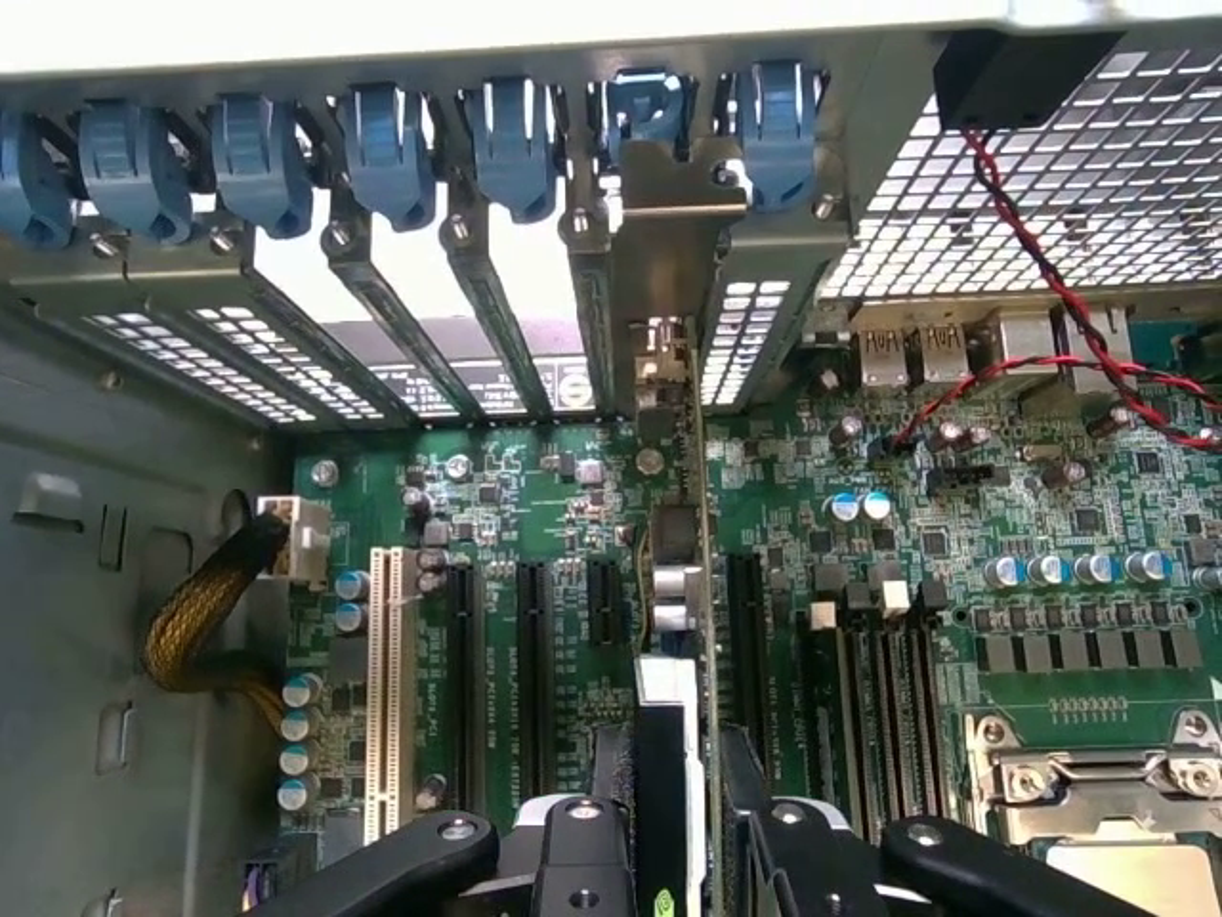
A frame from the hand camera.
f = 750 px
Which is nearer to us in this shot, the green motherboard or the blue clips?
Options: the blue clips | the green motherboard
the blue clips
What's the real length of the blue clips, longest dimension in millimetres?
22 mm
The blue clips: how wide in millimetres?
12 mm
